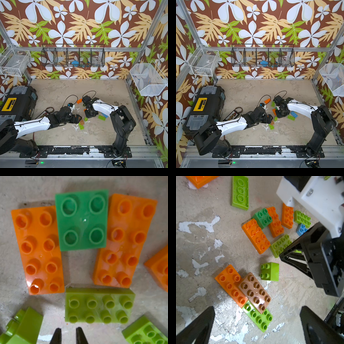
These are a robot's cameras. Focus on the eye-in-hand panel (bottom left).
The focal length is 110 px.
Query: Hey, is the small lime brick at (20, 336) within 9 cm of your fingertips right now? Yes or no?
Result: Yes
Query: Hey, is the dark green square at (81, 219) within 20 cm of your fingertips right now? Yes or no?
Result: Yes
